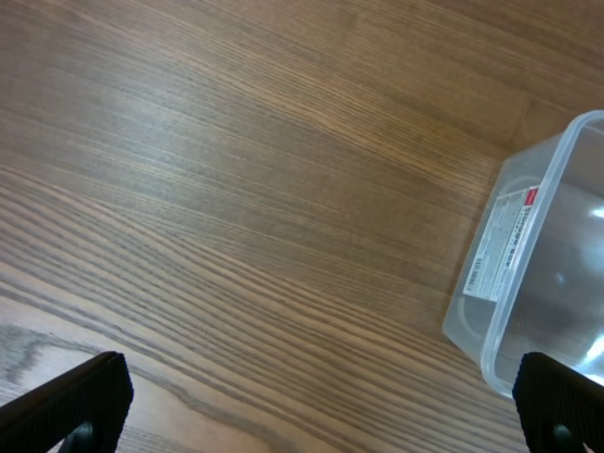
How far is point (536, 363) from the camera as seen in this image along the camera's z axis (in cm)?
8.4

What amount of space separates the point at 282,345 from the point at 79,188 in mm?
198

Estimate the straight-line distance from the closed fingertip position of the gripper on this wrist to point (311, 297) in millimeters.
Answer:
233

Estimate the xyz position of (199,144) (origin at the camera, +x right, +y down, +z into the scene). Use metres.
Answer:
(-0.080, -0.065, 0.325)

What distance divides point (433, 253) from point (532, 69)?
18.0cm

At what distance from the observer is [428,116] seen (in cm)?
33.2

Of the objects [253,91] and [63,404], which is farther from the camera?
[253,91]

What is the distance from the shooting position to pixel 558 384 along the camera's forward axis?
7.6 cm

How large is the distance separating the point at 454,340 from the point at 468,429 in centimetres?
9.4

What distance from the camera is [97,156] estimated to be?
1.058ft

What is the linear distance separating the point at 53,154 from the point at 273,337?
0.723ft

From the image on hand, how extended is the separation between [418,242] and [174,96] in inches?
8.90

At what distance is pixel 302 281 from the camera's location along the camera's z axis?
327 millimetres

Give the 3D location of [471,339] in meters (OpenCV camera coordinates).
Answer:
(0.110, 0.073, 0.258)

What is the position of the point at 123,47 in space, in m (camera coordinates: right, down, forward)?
(-0.138, -0.139, 0.324)

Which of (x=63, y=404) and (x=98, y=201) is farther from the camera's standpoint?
(x=98, y=201)

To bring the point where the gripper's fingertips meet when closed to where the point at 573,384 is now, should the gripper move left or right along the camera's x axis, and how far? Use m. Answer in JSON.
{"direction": "right", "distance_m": 0.046}

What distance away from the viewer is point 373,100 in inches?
13.01

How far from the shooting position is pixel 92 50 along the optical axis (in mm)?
324

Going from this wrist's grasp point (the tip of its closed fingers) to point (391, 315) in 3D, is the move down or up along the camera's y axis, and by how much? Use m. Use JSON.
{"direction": "down", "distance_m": 0.038}

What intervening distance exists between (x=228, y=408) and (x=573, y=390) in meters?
0.297

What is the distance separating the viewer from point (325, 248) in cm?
32.8

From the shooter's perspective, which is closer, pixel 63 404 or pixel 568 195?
pixel 63 404

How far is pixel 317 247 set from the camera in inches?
12.89

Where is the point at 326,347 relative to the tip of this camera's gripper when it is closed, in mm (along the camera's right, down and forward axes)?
(15, 63, 232)
